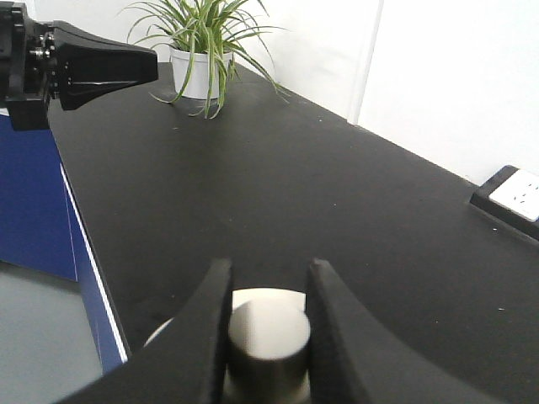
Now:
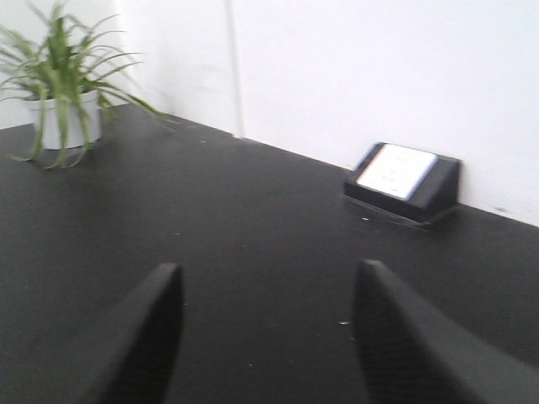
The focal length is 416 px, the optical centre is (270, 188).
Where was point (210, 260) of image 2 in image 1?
[371, 236]
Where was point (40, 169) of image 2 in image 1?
[181, 115]
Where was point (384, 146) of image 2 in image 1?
[515, 170]
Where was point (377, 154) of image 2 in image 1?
[508, 176]
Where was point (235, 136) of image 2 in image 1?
[348, 122]
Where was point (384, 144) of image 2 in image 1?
[515, 168]
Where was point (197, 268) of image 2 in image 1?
[363, 240]
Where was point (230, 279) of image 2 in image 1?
[394, 256]
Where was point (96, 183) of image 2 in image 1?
[241, 141]
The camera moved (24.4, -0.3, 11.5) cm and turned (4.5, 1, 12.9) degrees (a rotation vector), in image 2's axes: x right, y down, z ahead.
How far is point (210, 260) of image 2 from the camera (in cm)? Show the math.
In image 1: (371, 236)
Lens distortion: small
Without the rotation = (371, 236) rotated by (-4.5, -1, -12.9) degrees = (376, 246)
Parallax in x = 376 - 210 = 166 px
Pixels from centre = 376 - 270 = 106 px
Depth = (focal length * move right - pixels from centre * move ahead) / parallax = (416 * 24.4 - 106 * 11.5) / 166 = (10150.4 - 1219) / 166 = 8931.4 / 166 = 53.8 cm
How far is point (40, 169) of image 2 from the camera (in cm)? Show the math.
In image 1: (181, 115)
Lens distortion: small
Without the rotation = (181, 115) rotated by (-4.5, -1, -12.9) degrees = (164, 170)
Parallax in x = 164 - 40 = 124 px
Pixels from centre = 164 - 270 = -106 px
Depth = (focal length * move right - pixels from centre * move ahead) / parallax = (416 * 24.4 - (-106) * 11.5) / 124 = (10150.4 - (-1219)) / 124 = 11369.4 / 124 = 91.7 cm
